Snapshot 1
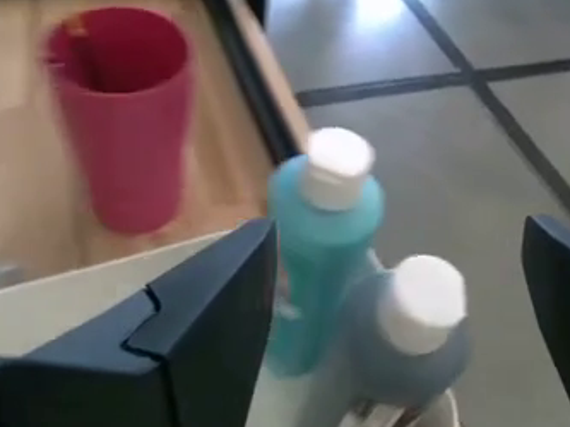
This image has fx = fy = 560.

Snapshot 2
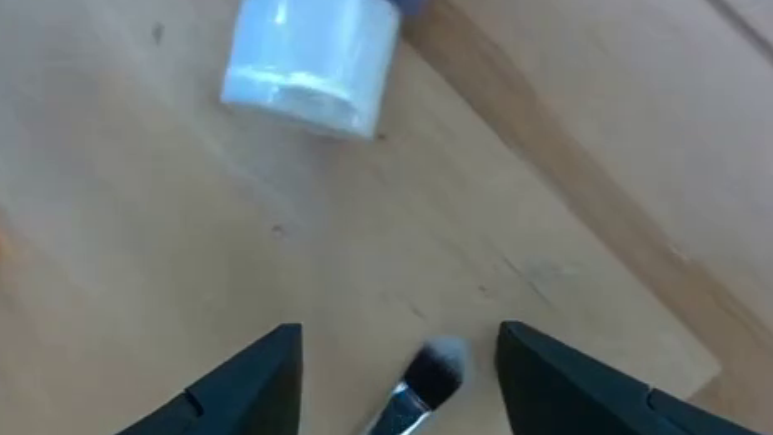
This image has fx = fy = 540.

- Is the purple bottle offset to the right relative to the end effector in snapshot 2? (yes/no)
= no
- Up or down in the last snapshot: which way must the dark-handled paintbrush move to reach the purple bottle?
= up
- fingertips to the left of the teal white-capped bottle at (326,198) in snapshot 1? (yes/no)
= no
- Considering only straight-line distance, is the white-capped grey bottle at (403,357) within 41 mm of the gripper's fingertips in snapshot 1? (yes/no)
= no
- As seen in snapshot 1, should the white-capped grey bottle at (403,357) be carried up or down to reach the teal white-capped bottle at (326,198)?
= up
